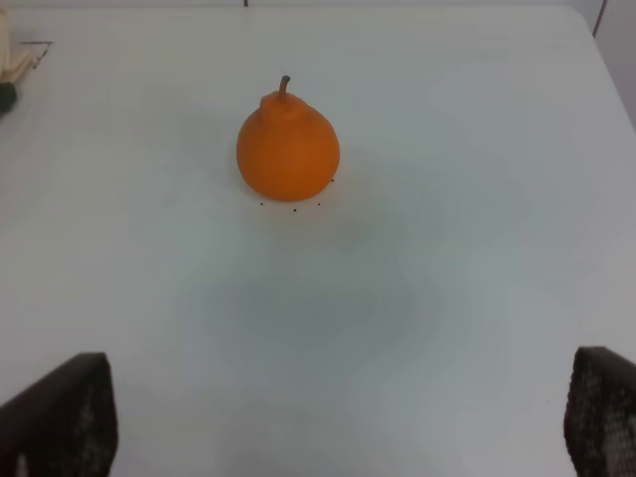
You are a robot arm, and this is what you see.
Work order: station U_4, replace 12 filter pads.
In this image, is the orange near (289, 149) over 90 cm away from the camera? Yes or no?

No.

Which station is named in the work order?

Station U_4

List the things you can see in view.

An orange fruit-like object with a stem, a pale surface, two dark gripper fingers, and part of a whitish and dark item at the upper left edge.

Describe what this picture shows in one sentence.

A round orange fruit-like object with a short brown stem sits on a pale, smooth surface, with dark gripper fingers at the lower left and right corners.

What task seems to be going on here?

Probably reaching to pick up the orange fruit-like object.

